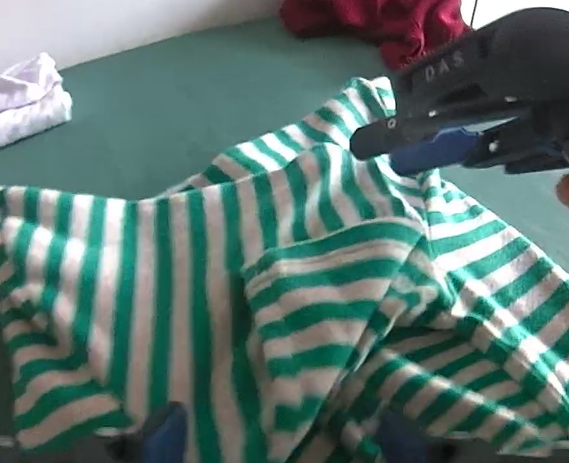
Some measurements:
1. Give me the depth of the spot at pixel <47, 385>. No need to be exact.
Roughly 18 cm from the viewpoint.
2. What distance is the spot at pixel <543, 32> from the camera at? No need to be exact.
Around 13 cm.
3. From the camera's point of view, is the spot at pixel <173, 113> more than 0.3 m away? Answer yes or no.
yes
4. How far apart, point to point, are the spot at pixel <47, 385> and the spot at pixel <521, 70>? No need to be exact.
Around 22 cm, point to point.
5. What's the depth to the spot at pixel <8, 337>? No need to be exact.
It's about 21 cm away.
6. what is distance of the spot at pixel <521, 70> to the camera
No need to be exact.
It's about 14 cm away.
